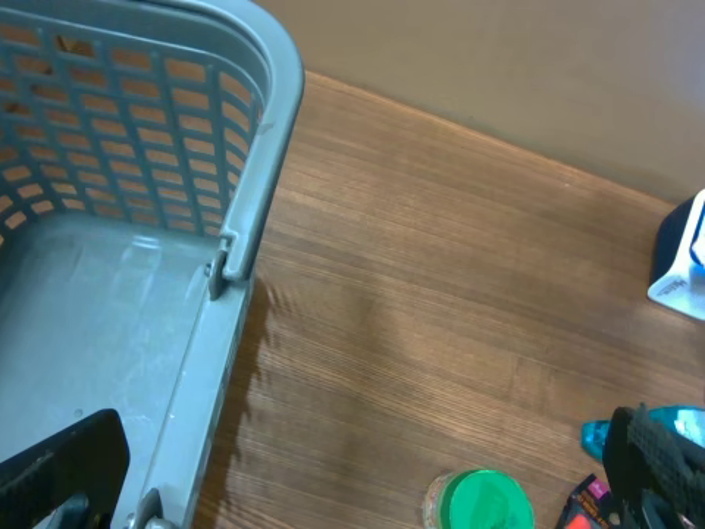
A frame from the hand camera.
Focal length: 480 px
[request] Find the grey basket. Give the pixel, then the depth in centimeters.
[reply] [266, 134], 22 cm
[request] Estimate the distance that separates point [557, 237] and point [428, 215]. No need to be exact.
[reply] 16 cm
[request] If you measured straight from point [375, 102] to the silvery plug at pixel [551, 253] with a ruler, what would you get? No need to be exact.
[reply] Silvery plug not found
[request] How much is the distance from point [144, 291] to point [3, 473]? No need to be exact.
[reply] 42 cm
